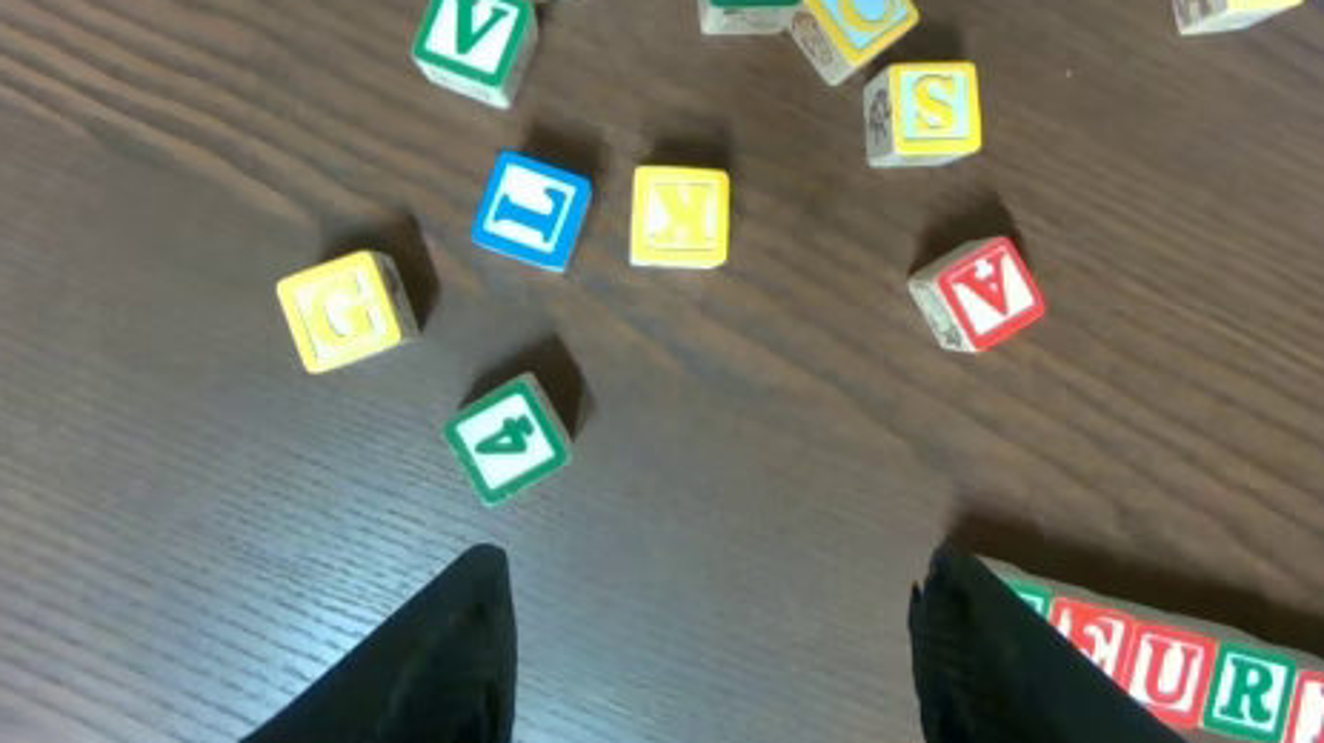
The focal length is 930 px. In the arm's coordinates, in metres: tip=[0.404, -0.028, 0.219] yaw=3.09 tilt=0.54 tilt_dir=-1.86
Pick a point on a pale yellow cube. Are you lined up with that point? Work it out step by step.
Pale yellow cube: at (679, 195)
Where the gripper would land: (612, 414)
Offset right in the picture ≈ 0.019 m
Offset up in the picture ≈ 0.071 m
Picture right, in the arm's axes = (cos(yaw), sin(yaw)) = (cos(3.09), sin(3.09)) = (-0.999, 0.052)
Picture up, in the arm's axes = (-sin(yaw), cos(yaw)) = (-0.052, -0.999)
Move = offset right × picture right + offset up × picture up = 0.019 × (-0.999, 0.052) + 0.071 × (-0.052, -0.999) = (-0.023, -0.070) m
Target = tip + move = (0.404, -0.028) + (-0.023, -0.070) = (0.381, -0.098) m
Distance to move = √((-0.023)² + (-0.070)²) = 0.074 m
Lined up (within 0.02 m)? 0.074 ≥ 0.02, so no
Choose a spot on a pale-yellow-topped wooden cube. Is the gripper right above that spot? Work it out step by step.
Pale-yellow-topped wooden cube: at (347, 312)
Where the gripper would land: (612, 414)
Offset right in the picture ≈ -0.082 m
Offset up in the picture ≈ 0.033 m
Picture right, in the arm's axes = (cos(yaw), sin(yaw)) = (cos(3.09), sin(3.09)) = (-0.999, 0.052)
Picture up, in the arm's axes = (-sin(yaw), cos(yaw)) = (-0.052, -0.999)
Move = offset right × picture right + offset up × picture up = -0.082 × (-0.999, 0.052) + 0.033 × (-0.052, -0.999) = (0.080, -0.037) m
Target = tip + move = (0.404, -0.028) + (0.080, -0.037) = (0.484, -0.065) m
Distance to move = √(0.080² + (-0.037)²) = 0.088 m
Lined up (within 0.02 m)? 0.088 ≥ 0.02, so no
